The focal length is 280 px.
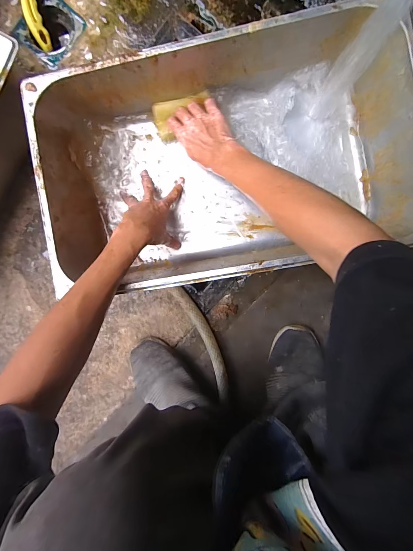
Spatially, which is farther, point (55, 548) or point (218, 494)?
point (218, 494)

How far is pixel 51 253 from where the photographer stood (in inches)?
15.40

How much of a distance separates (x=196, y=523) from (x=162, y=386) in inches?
13.38

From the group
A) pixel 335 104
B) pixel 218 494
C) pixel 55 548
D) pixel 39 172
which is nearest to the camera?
pixel 55 548

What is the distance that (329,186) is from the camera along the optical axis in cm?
47.2

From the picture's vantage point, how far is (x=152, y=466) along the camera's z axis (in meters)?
0.220

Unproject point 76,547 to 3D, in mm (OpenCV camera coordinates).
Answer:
(-68, 139, 166)

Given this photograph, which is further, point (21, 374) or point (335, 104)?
point (335, 104)

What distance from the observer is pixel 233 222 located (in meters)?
0.501

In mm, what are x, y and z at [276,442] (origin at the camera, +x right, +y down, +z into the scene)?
(68, 156, 292)

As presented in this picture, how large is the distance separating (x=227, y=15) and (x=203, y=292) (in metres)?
0.501

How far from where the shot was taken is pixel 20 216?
0.547 meters

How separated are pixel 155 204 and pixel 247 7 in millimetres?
380

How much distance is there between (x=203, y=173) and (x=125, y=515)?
0.456 metres

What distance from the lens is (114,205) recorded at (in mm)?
505

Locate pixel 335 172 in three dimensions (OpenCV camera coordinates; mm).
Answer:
(223, -184, 465)

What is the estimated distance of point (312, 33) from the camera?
1.130 feet

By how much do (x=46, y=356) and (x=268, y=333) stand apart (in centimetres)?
38.3

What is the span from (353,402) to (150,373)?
411mm

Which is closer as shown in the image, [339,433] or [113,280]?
[339,433]

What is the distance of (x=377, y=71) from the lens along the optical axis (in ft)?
1.215

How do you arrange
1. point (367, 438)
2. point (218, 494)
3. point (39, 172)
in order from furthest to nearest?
1. point (39, 172)
2. point (218, 494)
3. point (367, 438)

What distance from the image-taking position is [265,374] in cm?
55.6
